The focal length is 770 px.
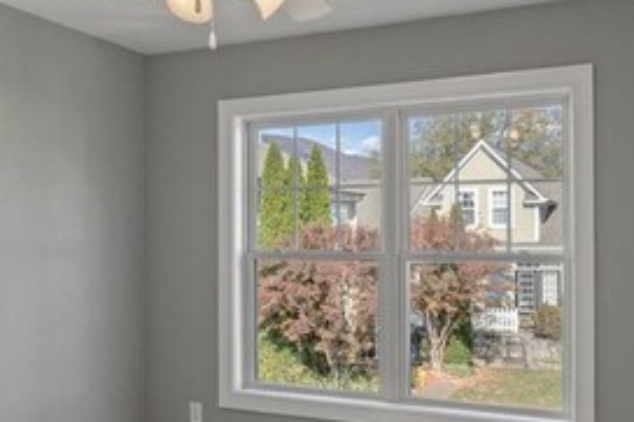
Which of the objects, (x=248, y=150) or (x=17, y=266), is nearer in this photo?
(x=17, y=266)

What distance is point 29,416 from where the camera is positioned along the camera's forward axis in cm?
369

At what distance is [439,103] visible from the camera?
12.4 ft

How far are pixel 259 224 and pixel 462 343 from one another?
1.32 m

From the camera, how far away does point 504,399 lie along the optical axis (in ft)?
12.0

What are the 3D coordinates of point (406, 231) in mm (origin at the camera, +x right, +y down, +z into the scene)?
(464, 109, 3916)

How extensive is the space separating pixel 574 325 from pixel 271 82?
6.55ft

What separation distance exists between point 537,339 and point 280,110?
1.77m

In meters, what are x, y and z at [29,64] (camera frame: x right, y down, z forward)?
(-1.39, -0.71, 3.76)

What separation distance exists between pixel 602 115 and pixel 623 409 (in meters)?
1.29

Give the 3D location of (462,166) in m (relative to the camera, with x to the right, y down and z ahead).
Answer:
(0.73, -0.22, 3.81)

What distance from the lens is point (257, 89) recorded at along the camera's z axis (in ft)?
13.8

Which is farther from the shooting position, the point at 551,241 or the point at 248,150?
the point at 248,150

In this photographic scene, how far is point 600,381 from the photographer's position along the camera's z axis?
11.0ft

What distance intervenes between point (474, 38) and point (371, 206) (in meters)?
1.00

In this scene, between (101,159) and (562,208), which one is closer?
(562,208)

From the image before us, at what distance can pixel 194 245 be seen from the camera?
4352 mm

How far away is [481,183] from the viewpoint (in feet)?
12.3

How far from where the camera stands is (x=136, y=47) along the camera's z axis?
4.36 m

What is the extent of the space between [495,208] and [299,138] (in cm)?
118

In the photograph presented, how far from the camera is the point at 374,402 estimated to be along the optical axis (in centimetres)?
391
